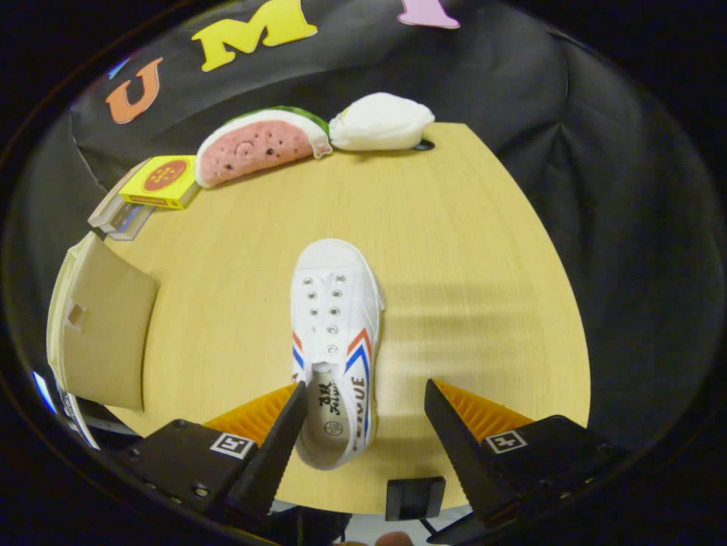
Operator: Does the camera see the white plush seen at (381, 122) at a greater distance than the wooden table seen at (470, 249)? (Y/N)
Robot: Y.
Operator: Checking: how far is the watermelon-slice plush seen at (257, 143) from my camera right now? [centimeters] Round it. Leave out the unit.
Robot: 38
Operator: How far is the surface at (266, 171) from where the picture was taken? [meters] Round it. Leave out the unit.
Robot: 0.46
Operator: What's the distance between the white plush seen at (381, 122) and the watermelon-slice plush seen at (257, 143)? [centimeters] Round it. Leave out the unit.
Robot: 24
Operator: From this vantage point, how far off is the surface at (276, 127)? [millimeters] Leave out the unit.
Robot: 363
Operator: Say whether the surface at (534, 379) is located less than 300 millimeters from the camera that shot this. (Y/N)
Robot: Y.
